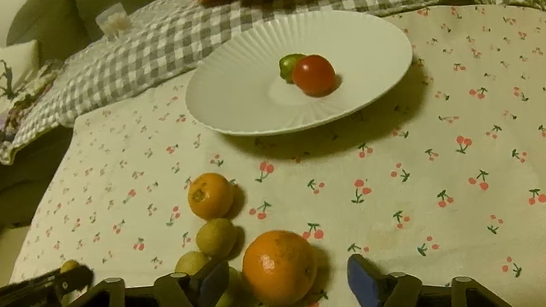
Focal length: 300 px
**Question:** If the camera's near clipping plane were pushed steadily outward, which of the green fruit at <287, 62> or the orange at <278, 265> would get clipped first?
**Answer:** The orange.

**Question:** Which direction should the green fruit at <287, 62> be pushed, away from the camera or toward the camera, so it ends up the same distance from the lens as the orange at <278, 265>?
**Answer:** Toward the camera.

